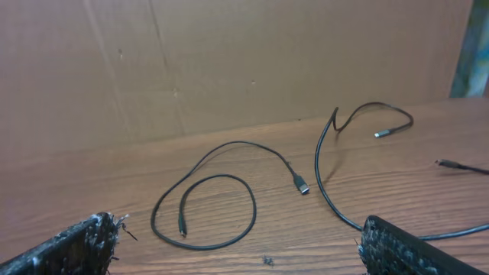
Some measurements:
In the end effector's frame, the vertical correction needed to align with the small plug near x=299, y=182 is 158 mm down.
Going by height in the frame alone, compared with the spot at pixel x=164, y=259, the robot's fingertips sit higher.
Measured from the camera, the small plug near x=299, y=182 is 391 mm away.
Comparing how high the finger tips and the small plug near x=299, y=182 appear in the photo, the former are lower.
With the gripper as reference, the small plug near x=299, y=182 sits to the right.
